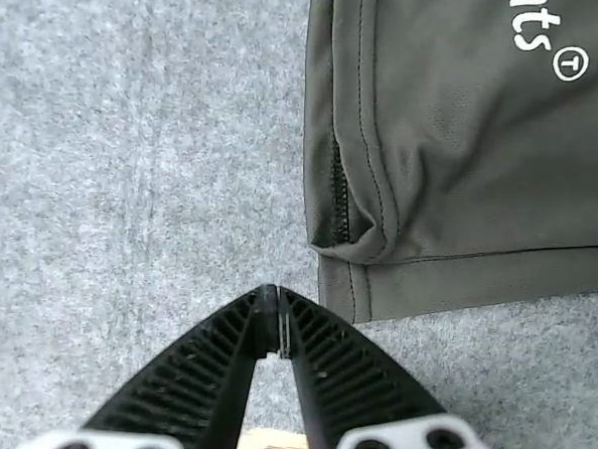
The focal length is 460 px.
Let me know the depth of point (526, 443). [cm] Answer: 21.1 centimeters
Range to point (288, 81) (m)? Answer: 0.184 meters
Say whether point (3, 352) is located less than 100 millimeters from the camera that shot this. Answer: No
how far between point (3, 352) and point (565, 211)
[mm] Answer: 257 millimeters
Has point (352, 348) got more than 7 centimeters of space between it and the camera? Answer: Yes
